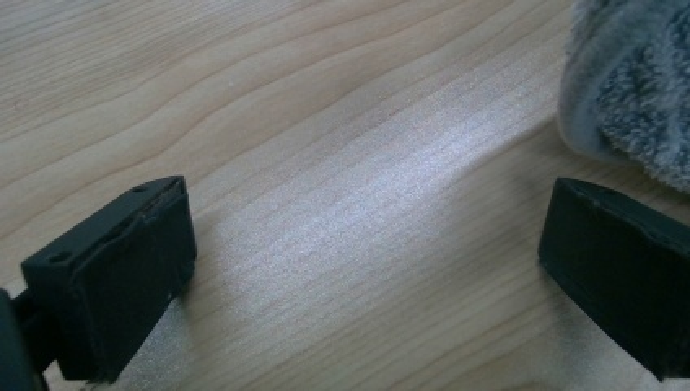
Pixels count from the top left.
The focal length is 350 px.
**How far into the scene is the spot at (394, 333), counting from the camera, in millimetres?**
Around 89 millimetres

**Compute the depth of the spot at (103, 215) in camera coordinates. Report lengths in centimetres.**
Around 6.6 centimetres

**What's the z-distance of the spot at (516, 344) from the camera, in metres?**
Around 0.088 metres

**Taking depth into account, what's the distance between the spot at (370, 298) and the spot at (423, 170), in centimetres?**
Around 4.1 centimetres

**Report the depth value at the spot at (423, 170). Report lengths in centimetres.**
Around 10.7 centimetres

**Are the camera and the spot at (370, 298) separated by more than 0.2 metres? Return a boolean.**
False

